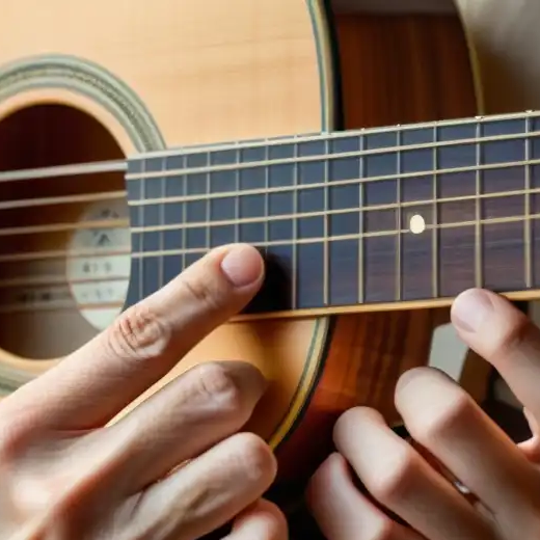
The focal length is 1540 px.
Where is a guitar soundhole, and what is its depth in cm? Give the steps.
Pixel: (37, 232)
Endpoints: (31, 357), (47, 104)
Size in the image = √((47 − 31)² + (357 − 104)²) = 254 px
Real size ≈ 10.0 cm
Distance = focal length × real size ÷ size in the image = 1540 × 10.0 ÷ 254 = 60.6 cm
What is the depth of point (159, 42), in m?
0.53
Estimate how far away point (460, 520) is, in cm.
45.2
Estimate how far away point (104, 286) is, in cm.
60.7
